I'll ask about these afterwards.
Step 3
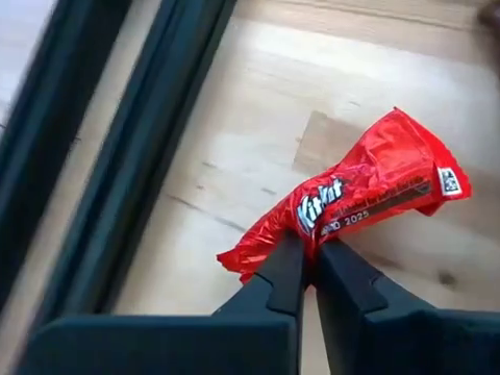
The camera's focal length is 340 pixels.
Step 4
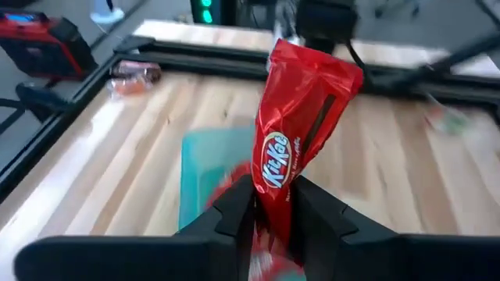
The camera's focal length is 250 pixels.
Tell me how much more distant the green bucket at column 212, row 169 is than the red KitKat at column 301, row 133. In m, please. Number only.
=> 0.254
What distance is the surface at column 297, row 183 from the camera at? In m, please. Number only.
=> 0.094
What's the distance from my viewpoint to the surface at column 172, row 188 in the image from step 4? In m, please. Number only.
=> 0.320
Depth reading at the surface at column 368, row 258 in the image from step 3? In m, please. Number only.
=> 0.118
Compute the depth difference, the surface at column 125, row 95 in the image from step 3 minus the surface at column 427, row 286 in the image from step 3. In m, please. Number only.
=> 0.028
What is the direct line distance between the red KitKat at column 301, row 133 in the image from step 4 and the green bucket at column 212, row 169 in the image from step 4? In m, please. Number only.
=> 0.266
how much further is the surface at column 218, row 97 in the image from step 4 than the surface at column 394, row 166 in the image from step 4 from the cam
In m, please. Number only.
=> 0.089
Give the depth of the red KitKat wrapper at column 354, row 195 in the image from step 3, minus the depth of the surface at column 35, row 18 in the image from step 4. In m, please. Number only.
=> -1.491
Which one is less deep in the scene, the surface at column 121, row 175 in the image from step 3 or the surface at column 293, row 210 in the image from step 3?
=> surface at column 293, row 210 in the image from step 3
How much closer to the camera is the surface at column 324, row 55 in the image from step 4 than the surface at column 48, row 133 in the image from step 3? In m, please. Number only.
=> 0.072
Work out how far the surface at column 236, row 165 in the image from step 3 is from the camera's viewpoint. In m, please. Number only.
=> 0.141
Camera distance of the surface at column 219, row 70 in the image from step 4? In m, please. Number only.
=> 0.459
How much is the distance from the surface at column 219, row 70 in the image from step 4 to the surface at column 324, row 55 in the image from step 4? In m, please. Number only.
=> 0.398
